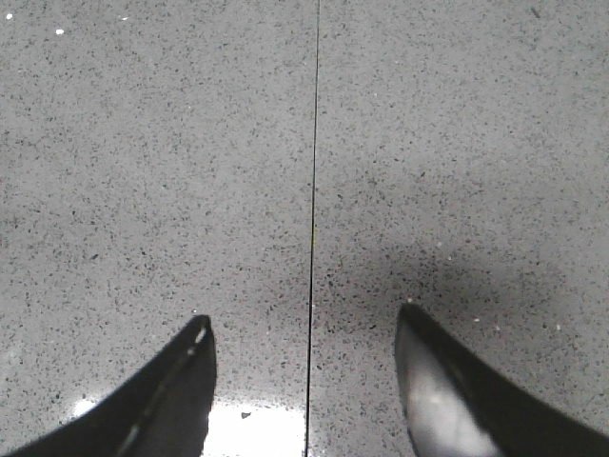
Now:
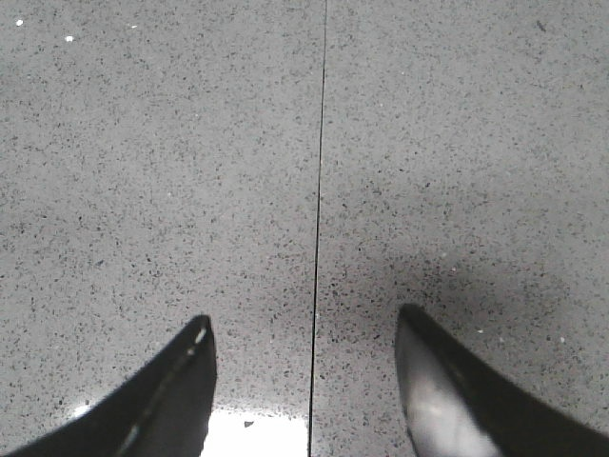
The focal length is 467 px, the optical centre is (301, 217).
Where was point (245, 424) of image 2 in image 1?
[243, 415]
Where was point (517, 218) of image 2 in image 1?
[512, 206]
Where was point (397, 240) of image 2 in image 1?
[392, 230]
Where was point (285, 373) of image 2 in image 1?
[282, 364]
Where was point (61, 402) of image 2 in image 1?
[58, 396]
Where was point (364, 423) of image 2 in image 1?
[361, 412]
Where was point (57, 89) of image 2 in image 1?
[48, 83]
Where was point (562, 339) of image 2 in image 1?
[558, 326]
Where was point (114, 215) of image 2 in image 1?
[108, 209]
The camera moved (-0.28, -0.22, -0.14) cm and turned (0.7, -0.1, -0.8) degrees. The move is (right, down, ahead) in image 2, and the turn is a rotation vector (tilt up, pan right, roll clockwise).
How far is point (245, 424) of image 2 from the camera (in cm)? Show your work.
In image 1: (243, 415)
Lens distortion: small
Without the rotation = (243, 415) rotated by (-0.7, 0.1, 0.8) degrees = (241, 421)
Parallax in x = 241 - 245 = -4 px, too small to triangulate
Depth ≈ 30.7 cm
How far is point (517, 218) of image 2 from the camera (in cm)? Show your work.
In image 1: (512, 206)
Lens distortion: small
Without the rotation = (512, 206) rotated by (-0.7, 0.1, 0.8) degrees = (513, 215)
Parallax in x = 513 - 517 = -4 px, too small to triangulate
Depth ≈ 33.4 cm
